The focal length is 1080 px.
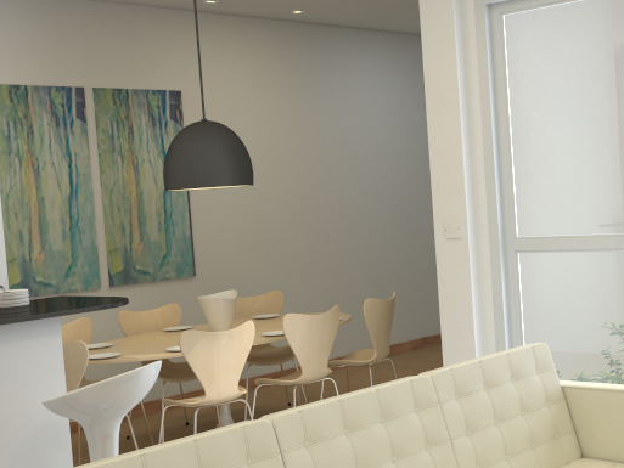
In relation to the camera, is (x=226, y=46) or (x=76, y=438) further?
(x=226, y=46)

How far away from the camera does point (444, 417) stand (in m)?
3.83

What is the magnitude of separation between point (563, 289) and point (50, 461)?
308 cm

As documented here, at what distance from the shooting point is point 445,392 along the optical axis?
3879mm

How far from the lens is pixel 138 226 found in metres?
8.48

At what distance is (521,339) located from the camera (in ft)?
20.7

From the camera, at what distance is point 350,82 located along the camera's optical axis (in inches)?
405

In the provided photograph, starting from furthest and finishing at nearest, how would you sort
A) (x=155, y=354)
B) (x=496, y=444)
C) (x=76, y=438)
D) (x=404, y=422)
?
(x=76, y=438) → (x=155, y=354) → (x=496, y=444) → (x=404, y=422)

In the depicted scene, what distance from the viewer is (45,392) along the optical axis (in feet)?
14.3

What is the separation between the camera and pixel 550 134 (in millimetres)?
6081

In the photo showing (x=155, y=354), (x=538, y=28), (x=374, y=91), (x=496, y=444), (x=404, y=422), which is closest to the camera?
(x=404, y=422)

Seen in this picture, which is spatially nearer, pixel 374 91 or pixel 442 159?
pixel 442 159

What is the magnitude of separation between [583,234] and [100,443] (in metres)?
3.09

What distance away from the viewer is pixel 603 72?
5.81m

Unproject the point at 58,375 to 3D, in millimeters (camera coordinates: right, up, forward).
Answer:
(-1011, -567, 4405)

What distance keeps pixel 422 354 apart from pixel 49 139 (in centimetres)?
432

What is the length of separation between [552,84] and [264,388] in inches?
168

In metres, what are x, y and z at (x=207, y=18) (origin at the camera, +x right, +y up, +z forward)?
(-0.86, 1.78, 9.06)

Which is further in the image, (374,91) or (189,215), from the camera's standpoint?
(374,91)

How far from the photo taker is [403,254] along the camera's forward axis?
10756mm

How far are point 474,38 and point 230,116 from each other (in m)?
3.32

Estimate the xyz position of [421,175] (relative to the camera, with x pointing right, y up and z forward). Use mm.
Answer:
(1123, 599, 10997)

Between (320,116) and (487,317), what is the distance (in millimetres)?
4023
